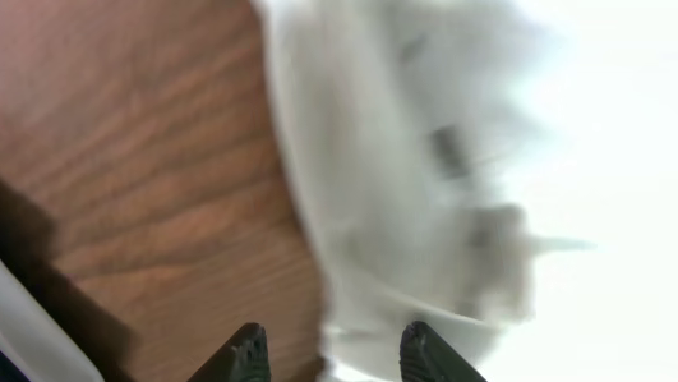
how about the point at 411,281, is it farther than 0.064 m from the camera yes
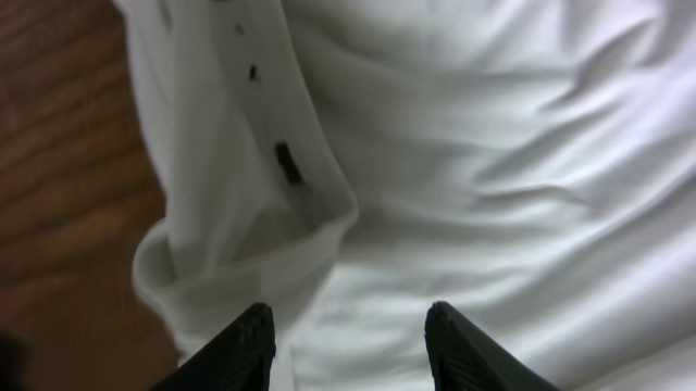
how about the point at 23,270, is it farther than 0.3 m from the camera no
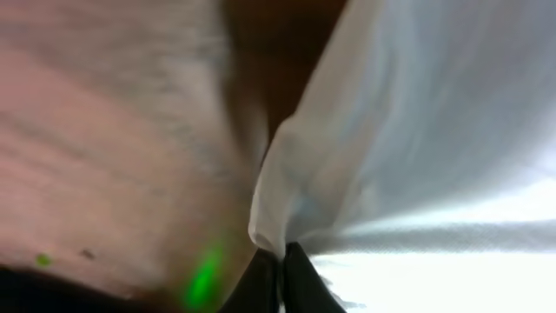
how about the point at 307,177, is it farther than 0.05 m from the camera yes
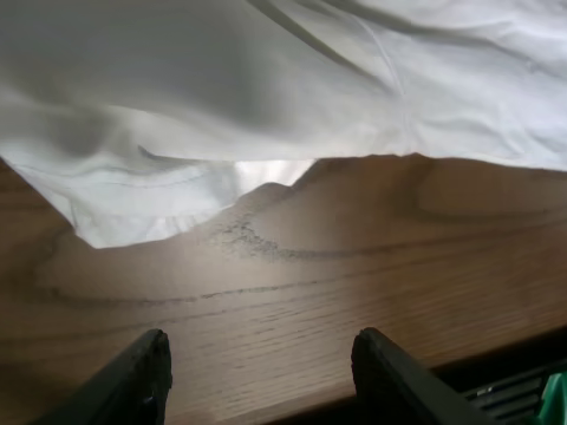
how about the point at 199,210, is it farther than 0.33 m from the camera no
